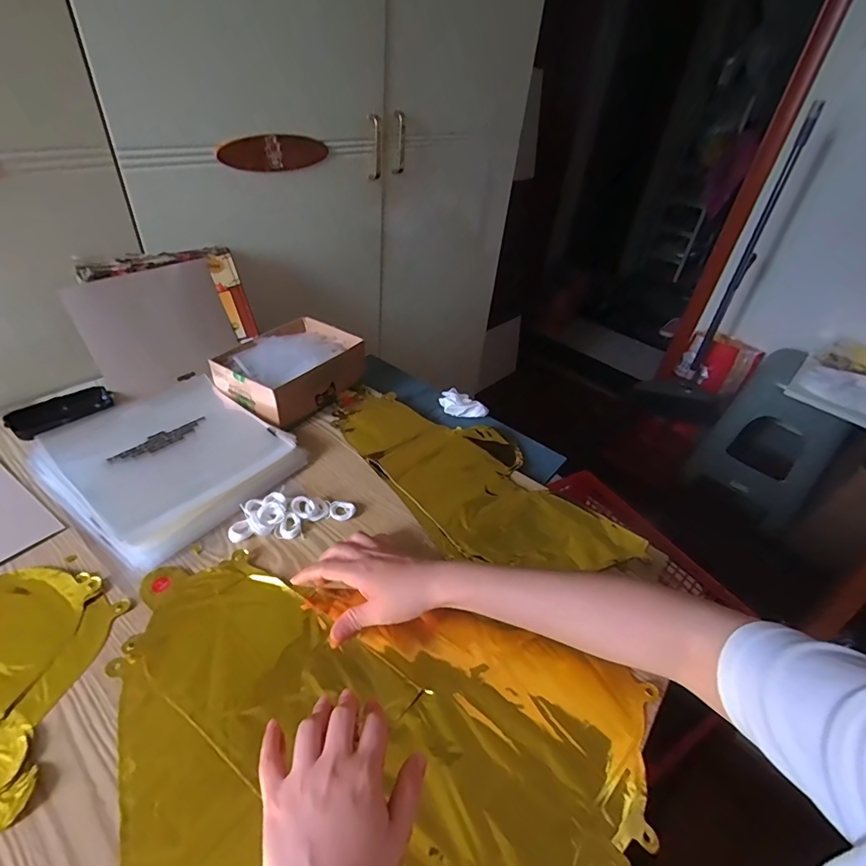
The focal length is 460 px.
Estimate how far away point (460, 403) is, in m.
0.707
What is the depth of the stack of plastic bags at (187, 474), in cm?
54.6
